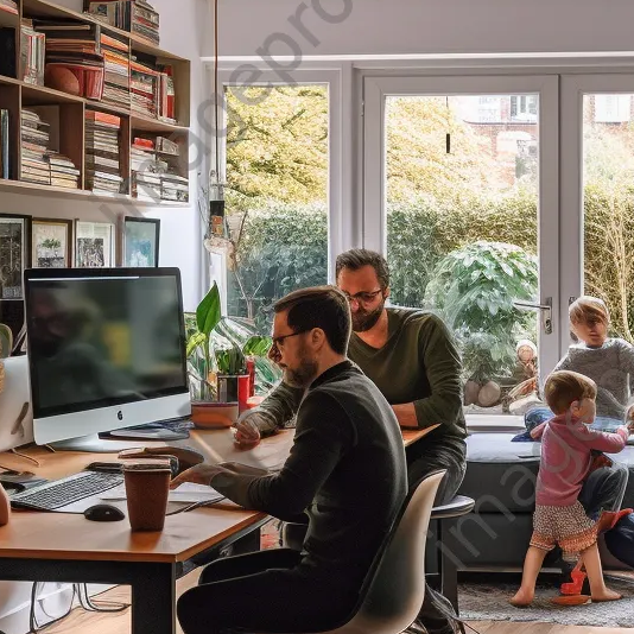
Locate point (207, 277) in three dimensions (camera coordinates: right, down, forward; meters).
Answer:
(-0.59, -0.21, 7.50)

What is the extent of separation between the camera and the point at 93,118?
5.36 metres

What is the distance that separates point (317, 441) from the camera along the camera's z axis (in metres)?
3.11

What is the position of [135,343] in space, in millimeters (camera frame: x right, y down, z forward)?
(-544, 81, 4176)

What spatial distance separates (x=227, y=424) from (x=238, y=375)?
3.29 ft

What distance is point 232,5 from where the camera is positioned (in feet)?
23.9

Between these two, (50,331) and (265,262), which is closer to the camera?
(50,331)

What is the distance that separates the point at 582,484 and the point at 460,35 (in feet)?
8.65

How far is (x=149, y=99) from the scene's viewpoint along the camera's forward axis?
19.6ft

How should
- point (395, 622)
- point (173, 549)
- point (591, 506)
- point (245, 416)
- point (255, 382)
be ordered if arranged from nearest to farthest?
point (173, 549) → point (395, 622) → point (245, 416) → point (591, 506) → point (255, 382)

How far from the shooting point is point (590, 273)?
24.0ft

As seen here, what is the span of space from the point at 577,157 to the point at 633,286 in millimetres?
741

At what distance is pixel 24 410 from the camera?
3.81 m

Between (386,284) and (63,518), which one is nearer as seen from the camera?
(63,518)

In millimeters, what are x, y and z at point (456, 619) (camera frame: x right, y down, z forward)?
(459, 995, 4530)

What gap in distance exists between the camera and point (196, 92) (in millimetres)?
7240

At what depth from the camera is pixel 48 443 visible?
3775 mm

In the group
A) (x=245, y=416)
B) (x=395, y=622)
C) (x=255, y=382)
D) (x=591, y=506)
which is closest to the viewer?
(x=395, y=622)

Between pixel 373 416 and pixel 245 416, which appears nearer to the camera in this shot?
pixel 373 416

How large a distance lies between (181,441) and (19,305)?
4.43 ft

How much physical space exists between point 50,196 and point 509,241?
282 cm

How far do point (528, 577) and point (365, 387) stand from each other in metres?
2.40

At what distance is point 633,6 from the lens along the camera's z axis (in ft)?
22.8
